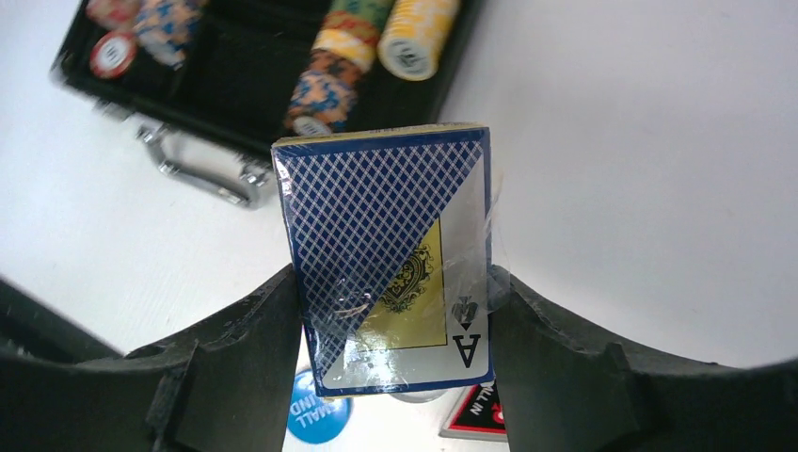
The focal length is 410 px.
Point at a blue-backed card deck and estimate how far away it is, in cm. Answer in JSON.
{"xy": [391, 255], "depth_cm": 12.5}
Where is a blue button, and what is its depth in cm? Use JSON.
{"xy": [314, 418], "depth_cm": 28.0}
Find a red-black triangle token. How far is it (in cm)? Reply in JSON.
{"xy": [475, 414], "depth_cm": 25.9}
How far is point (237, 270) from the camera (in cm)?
30.7
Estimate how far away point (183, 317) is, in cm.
31.1
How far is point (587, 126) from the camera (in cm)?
27.3
